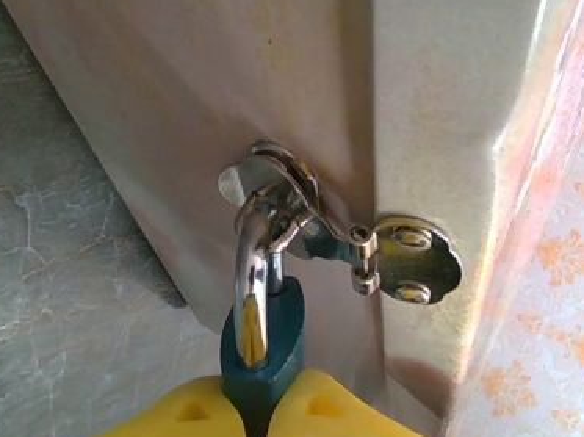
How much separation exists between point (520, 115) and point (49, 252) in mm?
112

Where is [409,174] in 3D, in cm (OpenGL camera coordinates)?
(1.4, 0.5, -7.4)

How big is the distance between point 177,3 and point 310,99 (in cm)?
2.1

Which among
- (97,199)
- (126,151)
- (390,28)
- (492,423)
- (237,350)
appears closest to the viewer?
(390,28)

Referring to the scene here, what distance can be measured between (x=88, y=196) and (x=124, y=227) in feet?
0.061

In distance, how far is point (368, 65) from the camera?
0.064m

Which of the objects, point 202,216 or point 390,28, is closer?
point 390,28

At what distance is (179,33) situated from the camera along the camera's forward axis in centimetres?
8.0

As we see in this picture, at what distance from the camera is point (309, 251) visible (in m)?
0.095

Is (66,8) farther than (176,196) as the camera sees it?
No

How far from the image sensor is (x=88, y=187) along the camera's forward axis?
143 mm

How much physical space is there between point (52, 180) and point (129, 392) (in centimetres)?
9.1

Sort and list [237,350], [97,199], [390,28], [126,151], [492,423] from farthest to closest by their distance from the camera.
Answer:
1. [492,423]
2. [97,199]
3. [126,151]
4. [237,350]
5. [390,28]

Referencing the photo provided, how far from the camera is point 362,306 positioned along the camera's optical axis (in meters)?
0.109

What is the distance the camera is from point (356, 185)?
8.2cm

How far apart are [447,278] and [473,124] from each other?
2.8cm

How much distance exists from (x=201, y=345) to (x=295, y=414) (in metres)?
0.152

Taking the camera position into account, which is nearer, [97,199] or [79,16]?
[79,16]

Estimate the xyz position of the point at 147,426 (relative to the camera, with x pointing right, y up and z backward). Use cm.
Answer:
(-1.8, -2.6, -7.6)

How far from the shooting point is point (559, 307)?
24.68 inches

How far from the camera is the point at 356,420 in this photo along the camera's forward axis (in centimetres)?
7.9

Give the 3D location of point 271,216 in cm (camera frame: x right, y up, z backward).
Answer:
(-0.3, 0.0, -8.4)

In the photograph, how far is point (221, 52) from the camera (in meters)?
0.078
